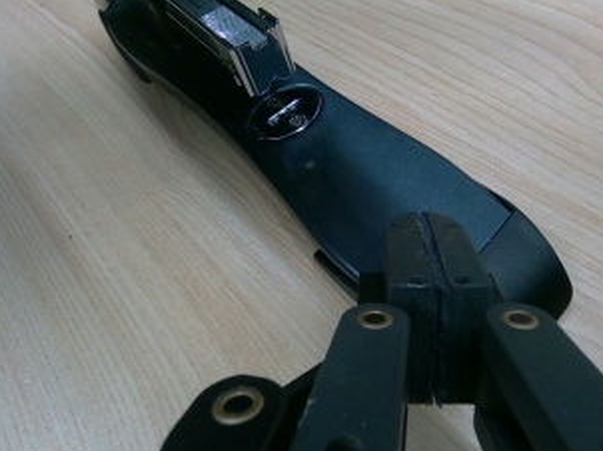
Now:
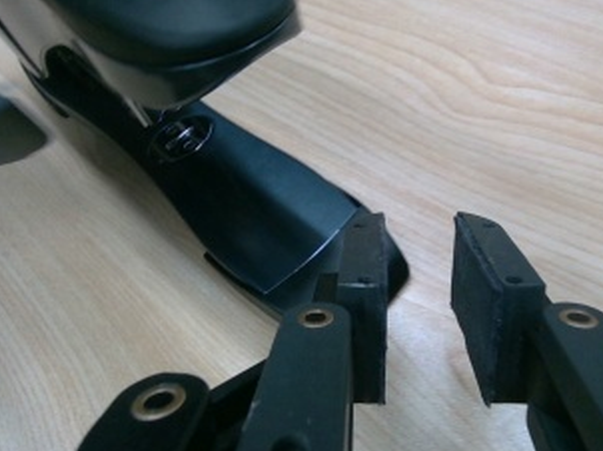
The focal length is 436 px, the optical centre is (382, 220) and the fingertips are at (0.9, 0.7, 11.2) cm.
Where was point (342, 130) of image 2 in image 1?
[467, 113]
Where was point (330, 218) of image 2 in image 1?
[479, 222]
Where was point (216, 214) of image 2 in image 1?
[331, 206]
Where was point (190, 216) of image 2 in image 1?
[298, 205]
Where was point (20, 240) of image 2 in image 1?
[103, 219]
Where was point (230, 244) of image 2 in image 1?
[345, 242]
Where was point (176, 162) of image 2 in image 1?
[279, 141]
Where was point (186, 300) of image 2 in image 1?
[292, 306]
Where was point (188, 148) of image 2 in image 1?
[294, 125]
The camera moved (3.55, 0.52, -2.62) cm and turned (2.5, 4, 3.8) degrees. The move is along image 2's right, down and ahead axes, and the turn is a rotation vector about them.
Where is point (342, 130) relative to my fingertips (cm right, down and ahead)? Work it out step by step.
In image 1: (467, 113)
Lens distortion: small
With the camera's turn undone = (467, 113) rotated by (-2.5, -4, -3.8) degrees = (429, 130)
Parallax in x = 429 - 342 = 87 px
Pixels from centre = 429 - 382 = 47 px
Depth = (focal length * move right - pixels from centre * move ahead) / parallax = (436 * 3.55 - 47 * (-2.62)) / 87 = (1547.8 - (-123.14)) / 87 = 1670.94 / 87 = 19.2 cm
Right of the camera = (x - centre x) * depth / focal length = (342 - 382) * 19.2 / 436 = -1.8 cm
Down from the camera = (y - centre y) * depth / focal length = (130 - 220) * 19.2 / 436 = -4.0 cm
Offset = (right, down, depth) - fingertips = (-1.8, -4.0, 19.2) - (0.9, 0.7, 11.2) = (-2.7, -4.7, 8.0) cm
Would closing now pinch that exact spot? no
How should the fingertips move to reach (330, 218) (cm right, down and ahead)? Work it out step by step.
In image 1: (479, 222)
Lens distortion: small
With the camera's turn undone = (479, 222) rotated by (-2.5, -4, -3.8) degrees = (448, 236)
Parallax in x = 448 - 330 = 118 px
Pixels from centre = 448 - 382 = 66 px
Depth = (focal length * move right - pixels from centre * move ahead) / parallax = (436 * 3.55 - 66 * (-2.62)) / 118 = (1547.8 - (-172.92)) / 118 = 1720.72 / 118 = 14.6 cm
Right of the camera = (x - centre x) * depth / focal length = (330 - 382) * 14.6 / 436 = -1.7 cm
Down from the camera = (y - centre y) * depth / focal length = (218 - 220) * 14.6 / 436 = -0.1 cm
Offset = (right, down, depth) - fingertips = (-1.7, -0.1, 14.6) - (0.9, 0.7, 11.2) = (-2.6, -0.8, 3.4) cm
Would closing now pinch that exact spot? no
